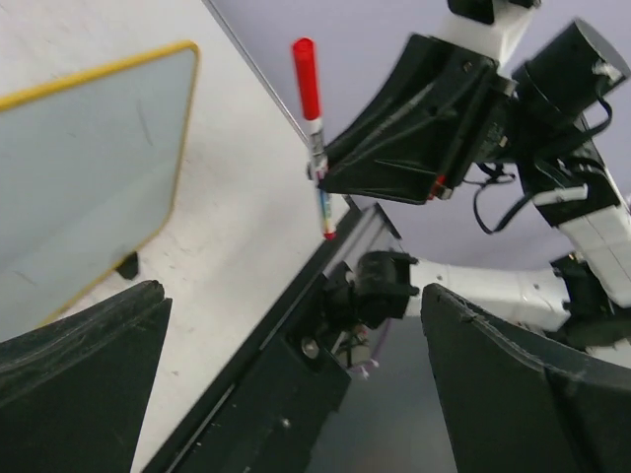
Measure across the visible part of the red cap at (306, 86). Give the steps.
Physical span ≈ 4.1 cm
Endpoints: (302, 37), (310, 119)
Span in the image = √((310 - 302)² + (119 - 37)²) = 82 px
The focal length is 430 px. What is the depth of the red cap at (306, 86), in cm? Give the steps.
Depth = focal length · physical span / span in the image = 430 · 4.1 / 82 = 21.5 cm
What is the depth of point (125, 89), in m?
0.289
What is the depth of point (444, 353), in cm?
12.3
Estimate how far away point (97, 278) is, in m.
0.399
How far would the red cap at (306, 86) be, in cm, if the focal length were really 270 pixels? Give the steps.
Depth = focal length · physical span / span in the image = 270 · 4.1 / 82 = 13.5 cm
